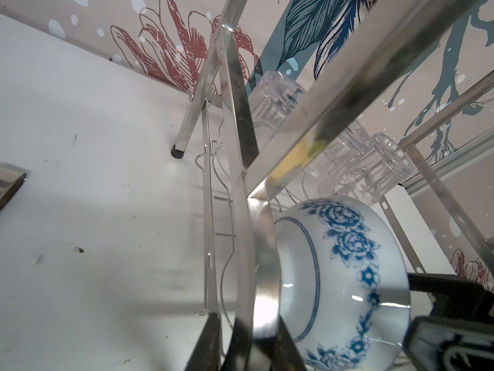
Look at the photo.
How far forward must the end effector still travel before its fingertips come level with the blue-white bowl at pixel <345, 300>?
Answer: 21 millimetres
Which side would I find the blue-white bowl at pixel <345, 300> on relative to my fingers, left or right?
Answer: right
